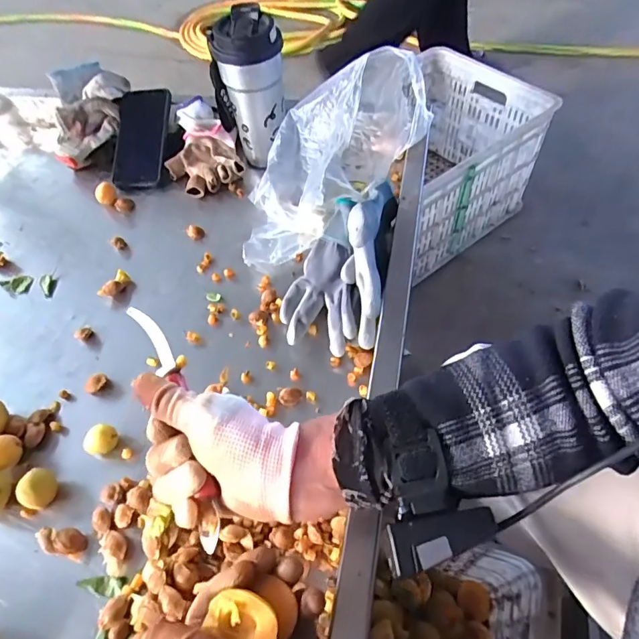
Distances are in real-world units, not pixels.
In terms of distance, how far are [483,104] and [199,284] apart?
3.122 feet

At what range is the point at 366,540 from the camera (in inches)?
15.62

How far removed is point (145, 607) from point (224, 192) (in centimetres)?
51.6

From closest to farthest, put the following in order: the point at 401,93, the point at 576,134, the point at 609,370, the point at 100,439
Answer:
the point at 609,370, the point at 100,439, the point at 401,93, the point at 576,134

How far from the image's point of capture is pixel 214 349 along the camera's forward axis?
53.1 cm

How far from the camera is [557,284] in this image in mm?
1038

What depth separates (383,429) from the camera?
11.85 inches

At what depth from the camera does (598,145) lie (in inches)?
49.83

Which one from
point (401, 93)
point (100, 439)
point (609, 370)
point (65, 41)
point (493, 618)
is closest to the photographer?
point (609, 370)

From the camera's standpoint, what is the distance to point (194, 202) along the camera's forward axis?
66.6 cm

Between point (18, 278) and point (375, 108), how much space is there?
1.752 ft

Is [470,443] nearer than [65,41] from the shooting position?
Yes

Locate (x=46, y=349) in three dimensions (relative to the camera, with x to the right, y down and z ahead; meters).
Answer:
(-0.320, 0.036, 0.546)

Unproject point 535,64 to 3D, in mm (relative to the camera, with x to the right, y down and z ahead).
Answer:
(763, -901, 1645)

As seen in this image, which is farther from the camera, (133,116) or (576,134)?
(576,134)

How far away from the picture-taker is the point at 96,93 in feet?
2.301

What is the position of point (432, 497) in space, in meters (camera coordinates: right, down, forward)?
(0.073, 0.115, 0.302)

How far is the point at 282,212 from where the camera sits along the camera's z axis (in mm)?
626

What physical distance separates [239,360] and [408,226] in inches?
10.46

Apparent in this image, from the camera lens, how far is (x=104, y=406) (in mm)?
517

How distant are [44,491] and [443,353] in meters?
0.755

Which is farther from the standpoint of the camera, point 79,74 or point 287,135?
point 79,74

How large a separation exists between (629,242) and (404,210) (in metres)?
0.991
